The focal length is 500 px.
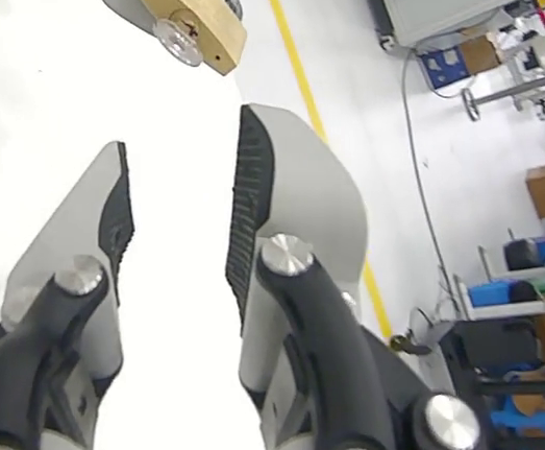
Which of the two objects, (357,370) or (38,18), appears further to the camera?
(38,18)

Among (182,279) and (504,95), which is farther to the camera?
(504,95)

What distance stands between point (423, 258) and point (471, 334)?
2.016 ft

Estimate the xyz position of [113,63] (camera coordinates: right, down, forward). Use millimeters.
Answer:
(-130, -137, 398)

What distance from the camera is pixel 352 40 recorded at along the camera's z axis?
9.526ft

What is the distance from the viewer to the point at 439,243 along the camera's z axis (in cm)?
324.8

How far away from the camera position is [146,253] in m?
0.396

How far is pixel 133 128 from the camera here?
0.405 meters

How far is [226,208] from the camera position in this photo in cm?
48.5

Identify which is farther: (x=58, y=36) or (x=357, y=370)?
(x=58, y=36)

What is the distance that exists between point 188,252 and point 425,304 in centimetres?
262.5

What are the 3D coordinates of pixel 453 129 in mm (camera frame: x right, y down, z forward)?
(1408, -742, 4079)

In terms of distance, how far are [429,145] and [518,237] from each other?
176.1cm

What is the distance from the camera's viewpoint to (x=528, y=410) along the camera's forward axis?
286.1 cm

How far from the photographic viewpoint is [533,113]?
6.816 meters

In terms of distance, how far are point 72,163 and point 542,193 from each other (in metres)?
6.253

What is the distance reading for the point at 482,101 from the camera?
15.566ft

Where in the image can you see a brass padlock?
[203,24]
